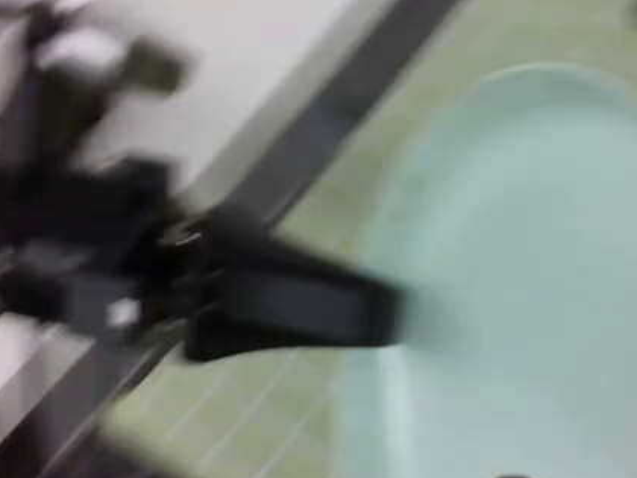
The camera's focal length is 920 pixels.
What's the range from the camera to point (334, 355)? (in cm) Approximately 61 cm.
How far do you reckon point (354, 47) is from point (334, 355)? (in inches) Looks like 14 in.
